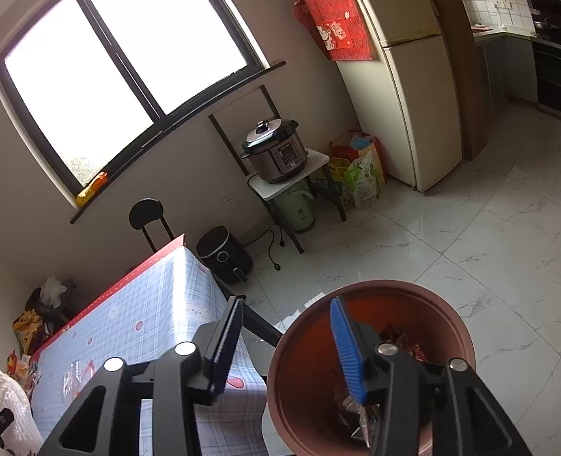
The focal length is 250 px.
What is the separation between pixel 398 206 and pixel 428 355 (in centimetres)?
121.0

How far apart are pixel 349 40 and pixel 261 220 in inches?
49.89

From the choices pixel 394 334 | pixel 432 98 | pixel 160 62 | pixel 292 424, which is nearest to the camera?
pixel 292 424

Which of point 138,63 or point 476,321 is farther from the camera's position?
point 138,63

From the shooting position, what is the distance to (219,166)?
1.43m

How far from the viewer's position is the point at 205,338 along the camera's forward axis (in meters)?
0.09

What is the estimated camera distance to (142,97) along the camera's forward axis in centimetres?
116.0

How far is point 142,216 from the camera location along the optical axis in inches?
41.46

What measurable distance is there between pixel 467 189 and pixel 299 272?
113.6 cm

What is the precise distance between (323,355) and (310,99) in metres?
1.48

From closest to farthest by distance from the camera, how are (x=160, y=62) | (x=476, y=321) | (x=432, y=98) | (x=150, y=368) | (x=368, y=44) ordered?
(x=150, y=368) < (x=476, y=321) < (x=368, y=44) < (x=432, y=98) < (x=160, y=62)

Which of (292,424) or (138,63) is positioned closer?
(292,424)

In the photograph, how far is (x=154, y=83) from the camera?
3.808 feet

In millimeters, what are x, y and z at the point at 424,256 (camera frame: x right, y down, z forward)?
(693, 132, 1050)

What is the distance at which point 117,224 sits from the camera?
1.29m

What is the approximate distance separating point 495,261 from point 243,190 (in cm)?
148.8

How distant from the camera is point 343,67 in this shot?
1186mm

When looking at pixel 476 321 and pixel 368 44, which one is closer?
pixel 476 321

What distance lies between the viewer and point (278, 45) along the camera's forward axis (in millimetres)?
1193

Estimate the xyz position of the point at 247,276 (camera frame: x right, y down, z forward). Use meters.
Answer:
(-0.203, 0.300, 1.510)

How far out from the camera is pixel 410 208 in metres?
1.30

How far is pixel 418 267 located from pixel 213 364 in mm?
1179

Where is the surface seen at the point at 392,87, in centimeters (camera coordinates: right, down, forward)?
(53.6, -68.3, 97.7)
